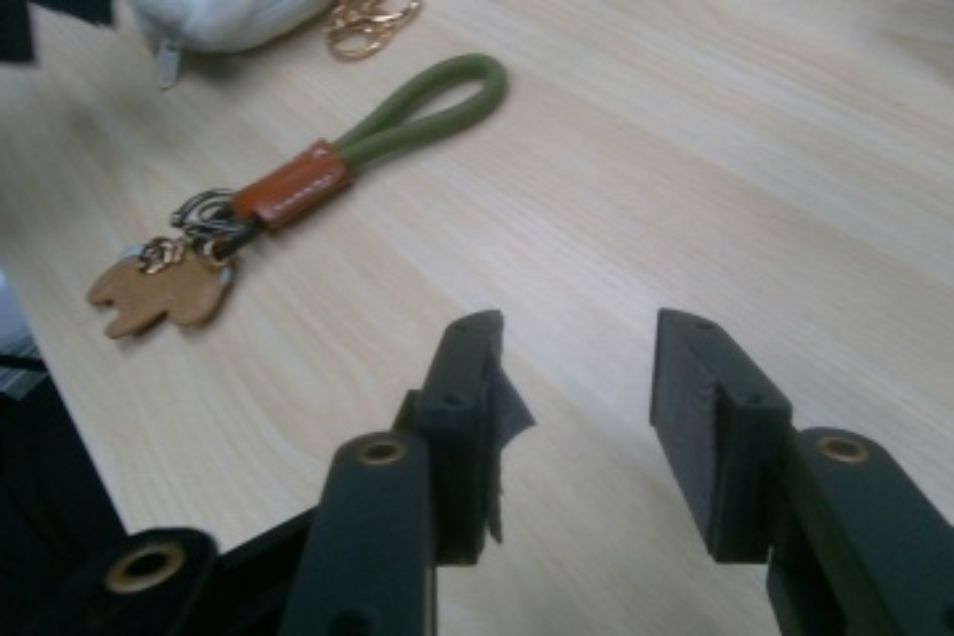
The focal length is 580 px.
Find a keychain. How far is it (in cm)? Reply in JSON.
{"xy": [170, 276], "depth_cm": 19.4}
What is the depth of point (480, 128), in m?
0.197
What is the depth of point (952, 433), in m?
0.121
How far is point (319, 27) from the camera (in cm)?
25.0
